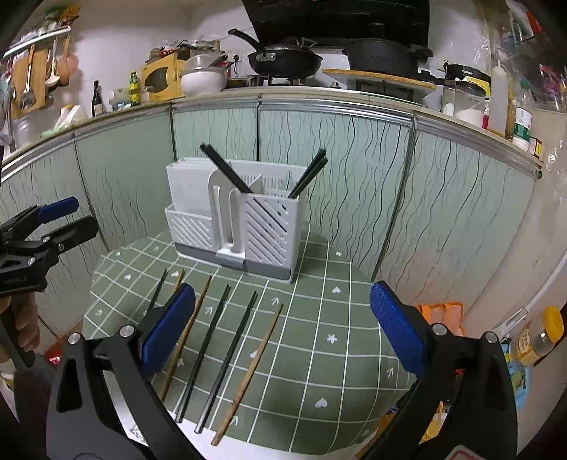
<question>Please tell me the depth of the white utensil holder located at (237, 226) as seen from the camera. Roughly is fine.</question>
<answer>approx. 34 centimeters</answer>
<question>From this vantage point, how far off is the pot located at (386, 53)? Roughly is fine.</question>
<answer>approx. 50 centimeters</answer>
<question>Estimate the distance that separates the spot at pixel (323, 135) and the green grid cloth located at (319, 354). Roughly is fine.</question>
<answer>approx. 52 centimeters</answer>
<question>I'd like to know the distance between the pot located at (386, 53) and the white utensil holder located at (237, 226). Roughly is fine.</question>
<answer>approx. 74 centimeters</answer>
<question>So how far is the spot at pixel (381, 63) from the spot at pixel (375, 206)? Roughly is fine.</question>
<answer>approx. 50 centimeters</answer>
